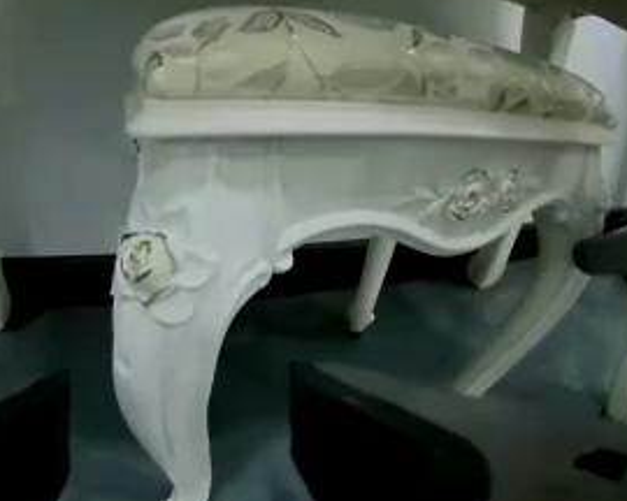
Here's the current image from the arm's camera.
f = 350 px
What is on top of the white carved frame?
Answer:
A floral-patterned cushion
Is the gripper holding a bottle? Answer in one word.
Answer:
No
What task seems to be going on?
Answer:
The gripper seems to be moving near a piece of white furniture, but the exact task isn't clear.
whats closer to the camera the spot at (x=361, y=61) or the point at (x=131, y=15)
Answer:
It's the spot at (x=361, y=61).
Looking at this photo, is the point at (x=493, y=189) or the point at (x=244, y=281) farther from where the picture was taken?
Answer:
The point at (x=493, y=189) lies farther out.
